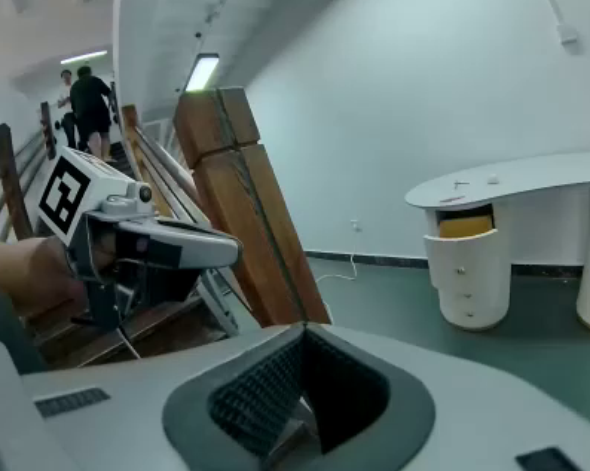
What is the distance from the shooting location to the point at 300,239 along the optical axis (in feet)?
9.368

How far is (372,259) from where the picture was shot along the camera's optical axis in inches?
81.44

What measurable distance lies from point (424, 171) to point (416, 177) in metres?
0.071

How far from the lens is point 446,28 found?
79.5cm

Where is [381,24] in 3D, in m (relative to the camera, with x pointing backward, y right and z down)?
(-1.035, 0.543, -1.367)

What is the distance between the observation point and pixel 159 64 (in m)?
1.736

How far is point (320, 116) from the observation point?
5.828 ft

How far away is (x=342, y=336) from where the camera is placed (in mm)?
97

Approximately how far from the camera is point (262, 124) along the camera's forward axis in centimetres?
239.4

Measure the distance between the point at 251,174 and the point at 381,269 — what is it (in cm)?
175.2

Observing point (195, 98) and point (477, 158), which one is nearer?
point (195, 98)

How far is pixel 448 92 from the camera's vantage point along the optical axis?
99.4cm

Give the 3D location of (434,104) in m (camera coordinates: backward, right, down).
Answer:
(-1.086, 0.848, -0.793)

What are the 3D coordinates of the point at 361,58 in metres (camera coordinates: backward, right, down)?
(-1.260, 0.457, -1.241)

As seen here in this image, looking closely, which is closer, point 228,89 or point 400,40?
point 228,89

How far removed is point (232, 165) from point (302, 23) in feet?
6.123

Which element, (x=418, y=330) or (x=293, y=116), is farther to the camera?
(x=293, y=116)

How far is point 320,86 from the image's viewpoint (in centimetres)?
162.4

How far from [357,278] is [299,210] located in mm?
1059

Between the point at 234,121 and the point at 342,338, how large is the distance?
526mm

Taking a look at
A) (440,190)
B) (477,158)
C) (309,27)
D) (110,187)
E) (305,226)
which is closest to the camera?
(110,187)

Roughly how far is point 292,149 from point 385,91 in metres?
1.149

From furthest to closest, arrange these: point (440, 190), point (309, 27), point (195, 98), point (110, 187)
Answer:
point (309, 27) → point (440, 190) → point (195, 98) → point (110, 187)
